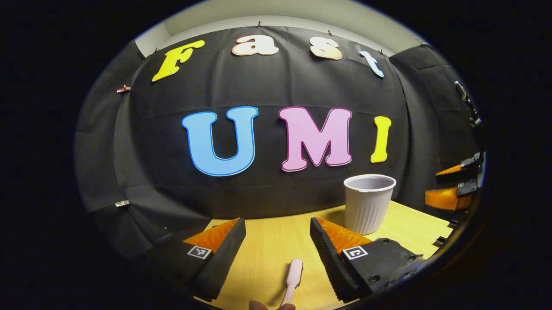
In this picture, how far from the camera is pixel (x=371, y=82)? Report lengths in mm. The camera is 566 millimeters from pixel (x=371, y=82).
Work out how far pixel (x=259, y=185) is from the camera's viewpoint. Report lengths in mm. Pixel (x=259, y=185) sits about 538 millimeters away.
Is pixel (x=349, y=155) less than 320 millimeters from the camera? no
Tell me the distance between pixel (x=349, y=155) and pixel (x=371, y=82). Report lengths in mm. Straight line: 560 millimeters.
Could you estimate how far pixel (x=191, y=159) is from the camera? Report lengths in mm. About 480 millimeters from the camera.
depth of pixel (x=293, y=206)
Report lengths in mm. Around 577 millimeters.
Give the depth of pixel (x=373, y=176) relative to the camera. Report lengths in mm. Somewhere near 482 millimeters.
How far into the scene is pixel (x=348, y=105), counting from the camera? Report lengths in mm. 559 millimeters, roughly.
